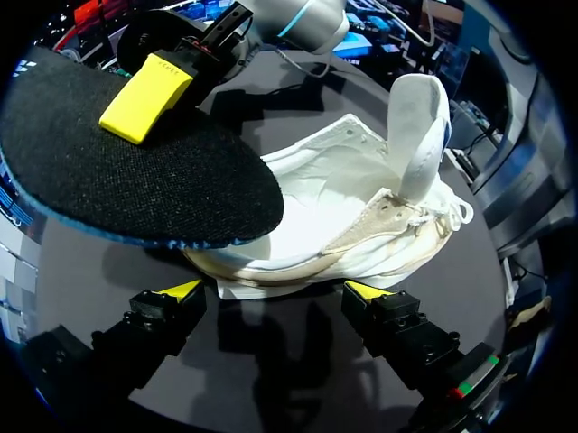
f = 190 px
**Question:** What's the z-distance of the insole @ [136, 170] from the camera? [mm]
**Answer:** Looks like 48 millimetres.

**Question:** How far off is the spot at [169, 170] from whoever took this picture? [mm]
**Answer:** Approximately 58 millimetres.

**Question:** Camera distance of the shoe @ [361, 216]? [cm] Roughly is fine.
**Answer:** About 8 centimetres from the camera.

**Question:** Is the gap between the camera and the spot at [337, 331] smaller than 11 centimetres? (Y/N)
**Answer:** N.

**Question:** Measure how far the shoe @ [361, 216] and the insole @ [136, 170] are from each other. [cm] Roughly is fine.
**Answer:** My estimate is 9 centimetres.

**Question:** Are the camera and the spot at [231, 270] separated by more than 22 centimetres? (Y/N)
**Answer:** N.

